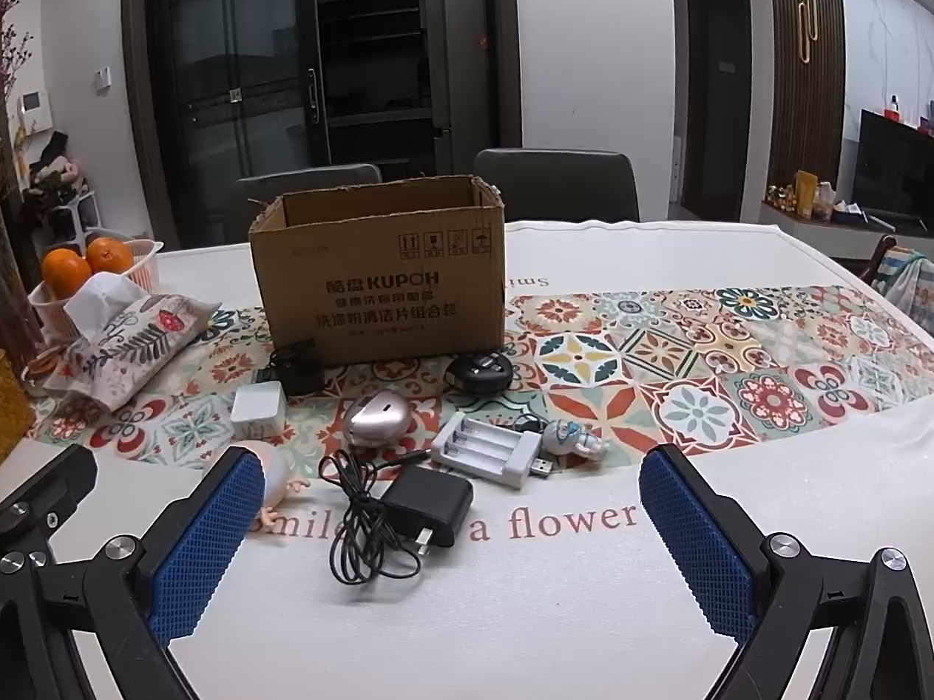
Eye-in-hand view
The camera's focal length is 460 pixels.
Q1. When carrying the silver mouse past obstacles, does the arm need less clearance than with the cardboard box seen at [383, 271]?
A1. yes

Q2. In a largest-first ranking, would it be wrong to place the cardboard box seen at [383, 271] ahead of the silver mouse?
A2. no

